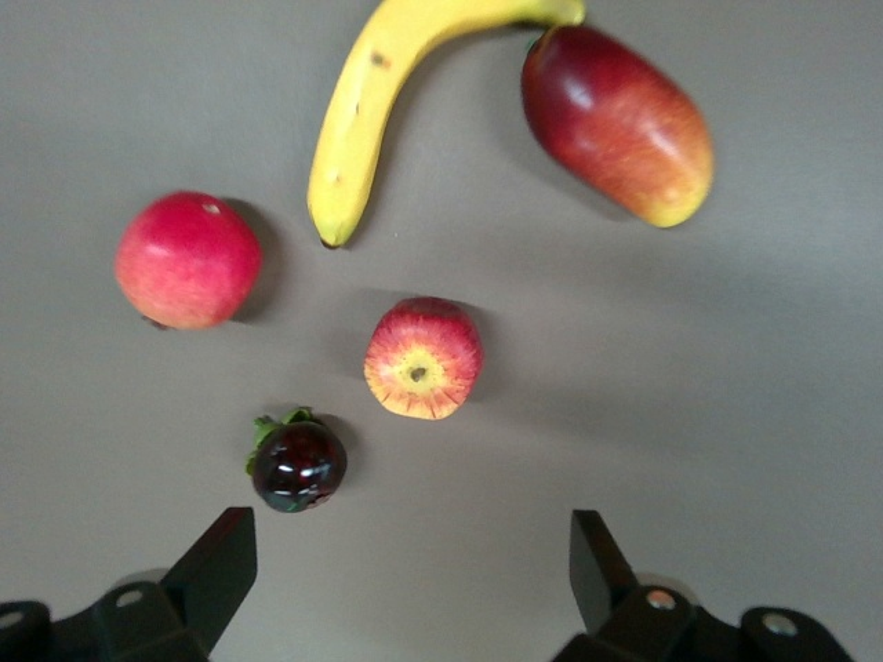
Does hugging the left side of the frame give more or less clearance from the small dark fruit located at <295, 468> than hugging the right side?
less

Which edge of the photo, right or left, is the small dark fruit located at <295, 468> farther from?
right

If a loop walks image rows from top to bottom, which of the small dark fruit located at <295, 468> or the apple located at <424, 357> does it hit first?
the apple

